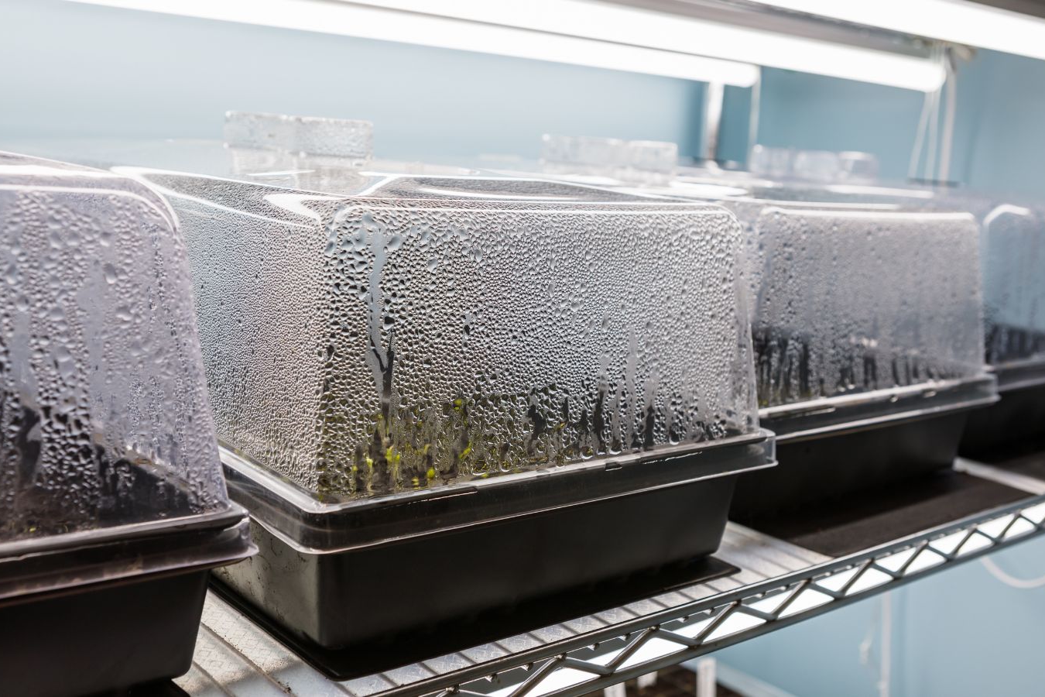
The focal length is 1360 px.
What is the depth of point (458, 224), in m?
0.807
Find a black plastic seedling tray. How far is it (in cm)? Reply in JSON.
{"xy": [474, 540], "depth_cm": 81.3}
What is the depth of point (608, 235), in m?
0.874
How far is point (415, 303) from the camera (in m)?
0.785
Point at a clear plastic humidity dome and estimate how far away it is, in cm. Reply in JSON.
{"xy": [457, 367], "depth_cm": 80.2}
